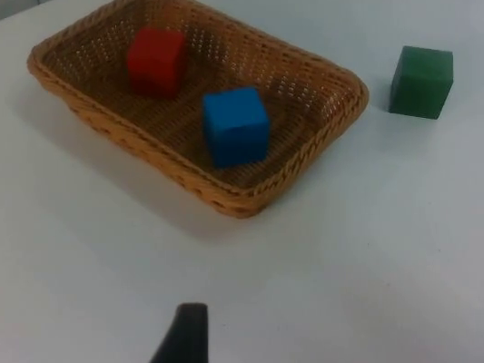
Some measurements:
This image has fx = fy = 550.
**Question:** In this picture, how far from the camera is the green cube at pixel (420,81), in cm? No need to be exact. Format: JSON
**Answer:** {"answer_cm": 54}

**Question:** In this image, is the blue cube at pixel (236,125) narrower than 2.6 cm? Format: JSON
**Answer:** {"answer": false}

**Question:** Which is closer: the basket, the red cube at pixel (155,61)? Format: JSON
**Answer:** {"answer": "basket"}

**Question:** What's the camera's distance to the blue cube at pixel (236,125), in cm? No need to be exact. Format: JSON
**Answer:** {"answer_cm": 49}

